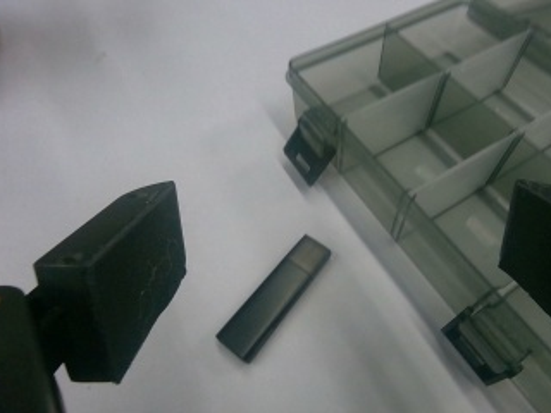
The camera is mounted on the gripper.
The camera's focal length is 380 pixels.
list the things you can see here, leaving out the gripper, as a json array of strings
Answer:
["dark usb stick", "clear compartment box with dark latches"]
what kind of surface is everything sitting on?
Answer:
it's all on a plain white or pale grey surface.
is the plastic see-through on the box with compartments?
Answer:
yes, it's see-through
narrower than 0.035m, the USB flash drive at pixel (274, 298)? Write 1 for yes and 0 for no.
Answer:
1
